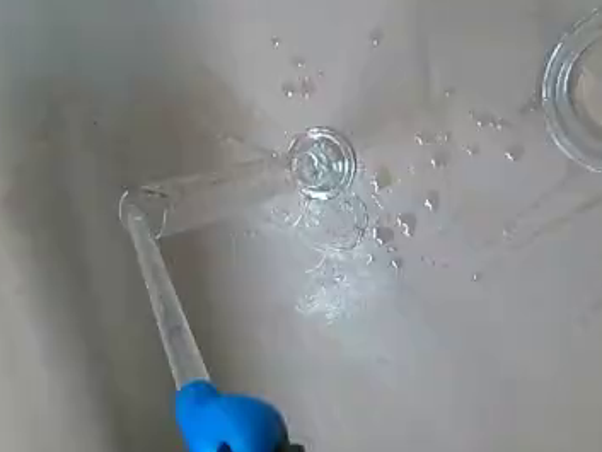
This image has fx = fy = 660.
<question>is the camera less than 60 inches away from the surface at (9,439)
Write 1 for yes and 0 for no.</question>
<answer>1</answer>
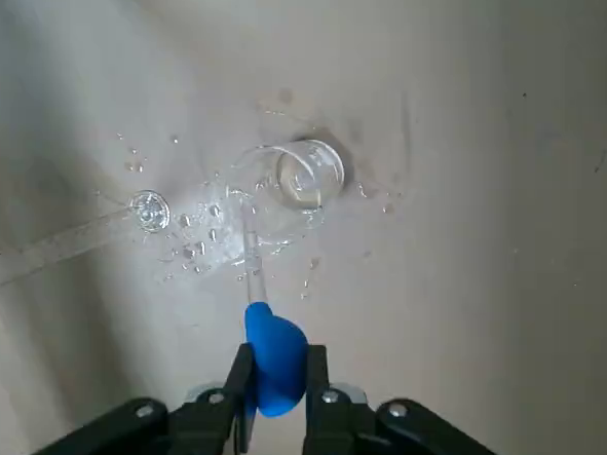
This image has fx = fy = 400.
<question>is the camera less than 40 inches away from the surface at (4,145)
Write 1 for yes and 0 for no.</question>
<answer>1</answer>
